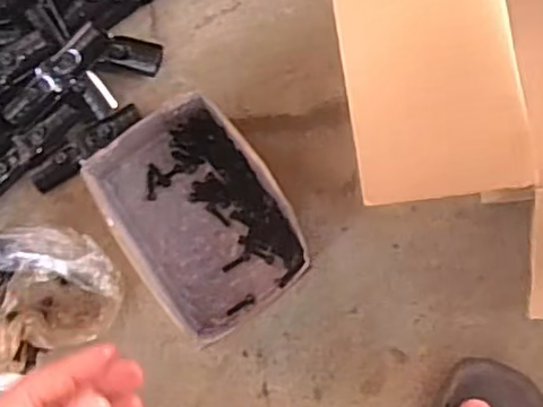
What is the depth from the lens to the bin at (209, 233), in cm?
64.8
